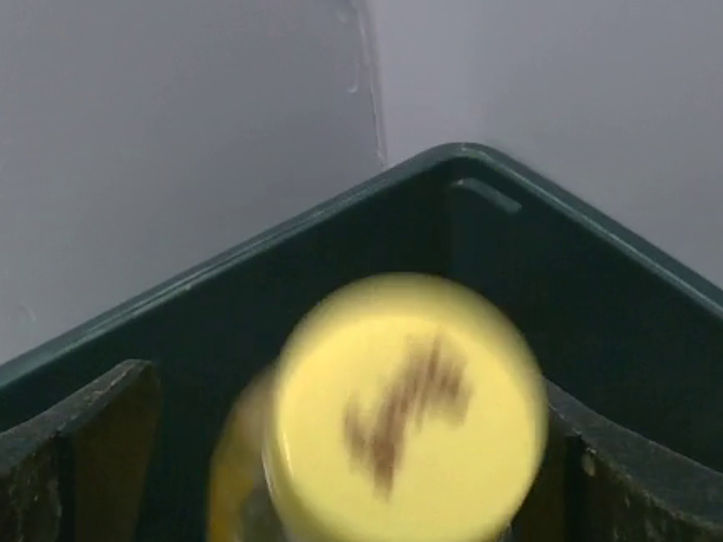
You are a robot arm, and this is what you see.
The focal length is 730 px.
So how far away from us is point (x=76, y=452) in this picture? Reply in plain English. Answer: Point (x=76, y=452) is at a depth of 0.105 m.
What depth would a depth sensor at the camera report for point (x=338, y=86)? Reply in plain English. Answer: Point (x=338, y=86) appears at a camera distance of 0.406 m.
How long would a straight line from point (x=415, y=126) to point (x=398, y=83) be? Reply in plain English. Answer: The direct distance between point (x=415, y=126) and point (x=398, y=83) works out to 0.025 m.
